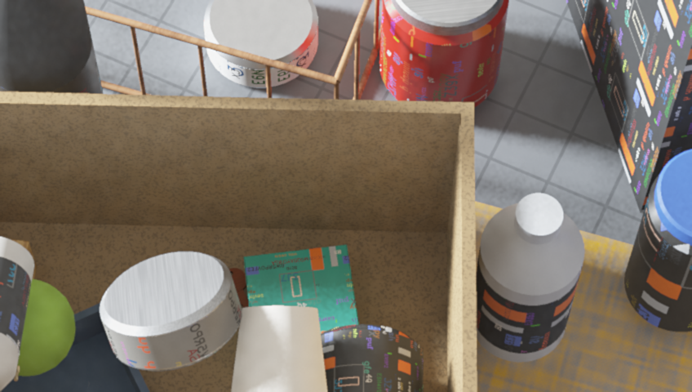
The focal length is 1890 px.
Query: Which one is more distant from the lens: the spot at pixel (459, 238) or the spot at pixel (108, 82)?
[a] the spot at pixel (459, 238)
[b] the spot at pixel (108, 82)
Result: b
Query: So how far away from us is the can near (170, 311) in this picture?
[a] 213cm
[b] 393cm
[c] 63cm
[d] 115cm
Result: d
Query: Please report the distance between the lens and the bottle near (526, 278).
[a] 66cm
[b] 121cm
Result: b
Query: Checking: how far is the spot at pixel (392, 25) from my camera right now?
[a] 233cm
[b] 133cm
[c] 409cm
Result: b
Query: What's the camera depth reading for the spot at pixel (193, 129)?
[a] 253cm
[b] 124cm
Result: b
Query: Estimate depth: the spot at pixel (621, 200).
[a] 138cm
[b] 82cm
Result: a
